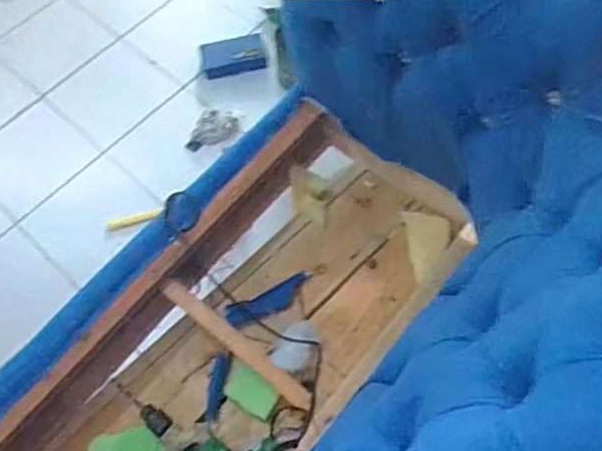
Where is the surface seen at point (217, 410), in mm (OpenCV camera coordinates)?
(-154, 341, 1133)

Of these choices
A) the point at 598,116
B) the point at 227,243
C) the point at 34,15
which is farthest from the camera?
the point at 34,15

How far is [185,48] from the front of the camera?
5.403 feet

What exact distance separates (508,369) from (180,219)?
0.751m

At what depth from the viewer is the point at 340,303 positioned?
3.975 feet

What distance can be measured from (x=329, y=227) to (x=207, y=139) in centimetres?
47.3

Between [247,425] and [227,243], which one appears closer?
[247,425]

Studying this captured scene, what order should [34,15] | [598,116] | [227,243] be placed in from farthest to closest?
1. [34,15]
2. [227,243]
3. [598,116]

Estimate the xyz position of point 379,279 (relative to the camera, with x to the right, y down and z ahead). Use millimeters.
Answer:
(157, 107, 1228)

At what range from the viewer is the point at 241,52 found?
1.650 m

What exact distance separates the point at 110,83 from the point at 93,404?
87.4cm

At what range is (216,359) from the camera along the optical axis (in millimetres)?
1162

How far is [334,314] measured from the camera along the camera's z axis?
47.27 inches

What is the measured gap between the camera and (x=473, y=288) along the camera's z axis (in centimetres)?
73.3

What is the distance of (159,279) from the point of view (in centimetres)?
113.7

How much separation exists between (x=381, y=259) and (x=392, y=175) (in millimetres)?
183

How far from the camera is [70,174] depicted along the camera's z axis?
156.2 cm

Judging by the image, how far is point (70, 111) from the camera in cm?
161.6

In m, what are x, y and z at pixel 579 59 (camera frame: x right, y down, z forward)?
(0.317, -0.189, 0.699)

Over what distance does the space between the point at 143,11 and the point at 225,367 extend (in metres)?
1.050

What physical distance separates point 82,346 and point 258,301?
332 millimetres

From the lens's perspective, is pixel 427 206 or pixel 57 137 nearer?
pixel 427 206
